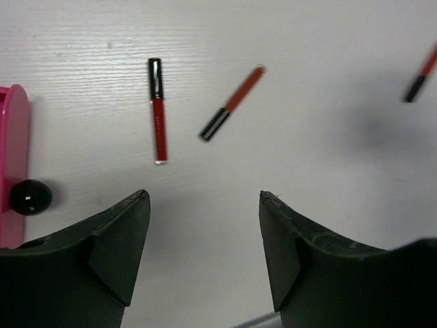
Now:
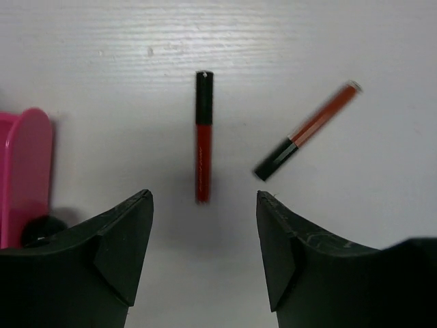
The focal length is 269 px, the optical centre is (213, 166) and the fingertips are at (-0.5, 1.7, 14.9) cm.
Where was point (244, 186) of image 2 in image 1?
[192, 148]
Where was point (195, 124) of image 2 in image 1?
[150, 99]
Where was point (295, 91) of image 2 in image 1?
[222, 73]
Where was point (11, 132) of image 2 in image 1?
[5, 102]
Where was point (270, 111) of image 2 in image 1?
[206, 88]
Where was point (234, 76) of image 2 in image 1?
[176, 63]
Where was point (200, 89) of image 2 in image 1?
[153, 72]
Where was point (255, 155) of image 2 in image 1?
[198, 123]
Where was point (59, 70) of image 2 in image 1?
[32, 59]
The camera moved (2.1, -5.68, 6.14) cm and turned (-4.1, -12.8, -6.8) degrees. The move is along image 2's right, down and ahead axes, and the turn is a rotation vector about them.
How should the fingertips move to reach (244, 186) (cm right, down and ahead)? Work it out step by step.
Match in image 1: (192, 148)
Lens distortion: small
With the camera's turn undone = (192, 148) rotated by (4.1, 12.8, 6.8) degrees = (256, 129)
Parallax in y = 129 − 186 = -57 px
Pixels from centre = 129 − 166 = -37 px
Depth = (focal length × move down − pixels from centre × move ahead) ÷ parallax = (269 × (-5.68) − (-37) × 6.14) ÷ (-57) = (-1527.92 − (-227.18)) ÷ (-57) = -1300.74 ÷ (-57) = 22.8 cm
Right of the camera = (x − centre x) × depth ÷ focal length = (244 − 213) × 22.8 ÷ 269 = 2.6 cm
Down from the camera = (y − centre y) × depth ÷ focal length = (186 − 166) × 22.8 ÷ 269 = 1.7 cm
From the fingertips = (right, down, depth) − fingertips = (2.6, 1.7, 22.8) − (-0.5, 1.7, 14.9) = (3.1, 0.0, 7.9) cm
Between the fingers? no
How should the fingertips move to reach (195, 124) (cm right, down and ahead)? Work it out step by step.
Match in image 1: (150, 99)
Lens distortion: small
With the camera's turn undone = (150, 99) rotated by (4.1, 12.8, 6.8) degrees = (220, 76)
Parallax in y = 76 − 124 = -48 px
Pixels from centre = 76 − 166 = -90 px
Depth = (focal length × move down − pixels from centre × move ahead) ÷ parallax = (269 × (-5.68) − (-90) × 6.14) ÷ (-48) = (-1527.92 − (-552.6)) ÷ (-48) = -975.32 ÷ (-48) = 20.3 cm
Right of the camera = (x − centre x) × depth ÷ focal length = (195 − 213) × 20.3 ÷ 269 = -1.4 cm
Down from the camera = (y − centre y) × depth ÷ focal length = (124 − 166) × 20.3 ÷ 269 = -3.2 cm
From the fingertips = (right, down, depth) − fingertips = (-1.4, -3.2, 20.3) − (-0.5, 1.7, 14.9) = (-0.9, -4.9, 5.4) cm
Between the fingers? no
